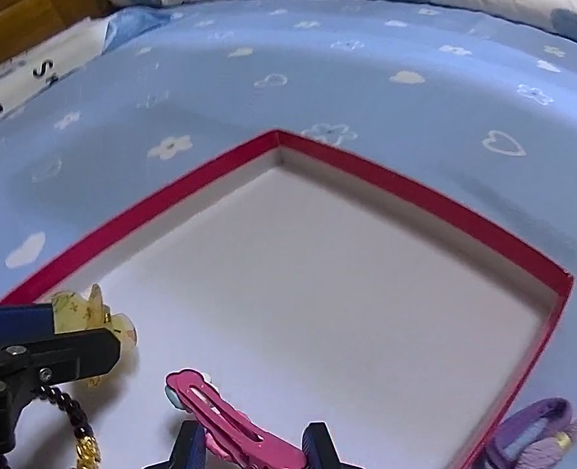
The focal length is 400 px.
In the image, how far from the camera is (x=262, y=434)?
0.365 ft

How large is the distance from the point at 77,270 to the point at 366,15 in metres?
0.648

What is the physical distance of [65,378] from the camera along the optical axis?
0.393ft

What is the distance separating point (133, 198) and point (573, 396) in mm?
307

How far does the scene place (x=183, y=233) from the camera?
243mm

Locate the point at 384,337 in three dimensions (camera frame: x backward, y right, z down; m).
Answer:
(-0.173, 0.044, 0.045)

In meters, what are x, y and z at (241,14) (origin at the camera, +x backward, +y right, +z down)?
(-0.747, -0.083, -0.471)

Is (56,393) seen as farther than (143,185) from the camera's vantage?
No

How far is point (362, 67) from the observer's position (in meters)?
0.425

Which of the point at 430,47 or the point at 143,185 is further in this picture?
the point at 430,47

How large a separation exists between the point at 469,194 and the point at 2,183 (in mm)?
458

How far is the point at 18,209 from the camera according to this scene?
0.313 meters

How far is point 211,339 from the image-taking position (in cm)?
18.0

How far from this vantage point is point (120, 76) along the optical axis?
1.868ft

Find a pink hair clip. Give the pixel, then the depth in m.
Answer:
(236, 436), 0.110 m

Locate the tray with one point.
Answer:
[534, 365]

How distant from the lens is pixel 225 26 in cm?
67.8

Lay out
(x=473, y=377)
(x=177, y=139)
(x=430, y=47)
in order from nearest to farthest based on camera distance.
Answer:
(x=473, y=377)
(x=177, y=139)
(x=430, y=47)

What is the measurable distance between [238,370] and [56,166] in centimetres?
32.8

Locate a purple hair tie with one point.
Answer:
(534, 449)
